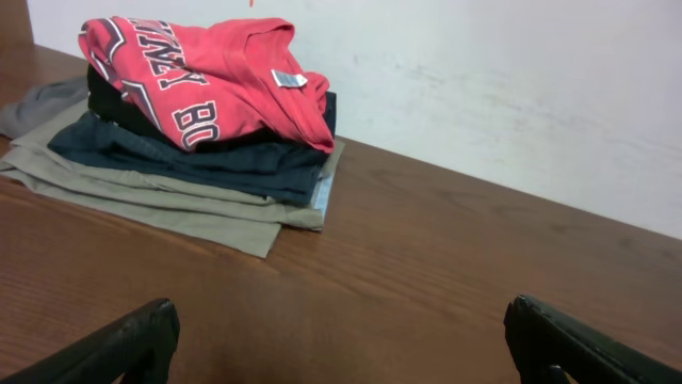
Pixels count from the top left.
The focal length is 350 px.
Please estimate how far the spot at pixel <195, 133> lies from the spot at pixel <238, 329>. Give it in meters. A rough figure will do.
0.19
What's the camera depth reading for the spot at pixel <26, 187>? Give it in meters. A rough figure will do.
0.32
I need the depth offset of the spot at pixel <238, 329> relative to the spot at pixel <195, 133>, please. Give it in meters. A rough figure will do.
-0.07
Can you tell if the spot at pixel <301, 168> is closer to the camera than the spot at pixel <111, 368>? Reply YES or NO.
NO
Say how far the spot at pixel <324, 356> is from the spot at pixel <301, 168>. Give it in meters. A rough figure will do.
0.20
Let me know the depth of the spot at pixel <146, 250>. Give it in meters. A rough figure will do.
0.30
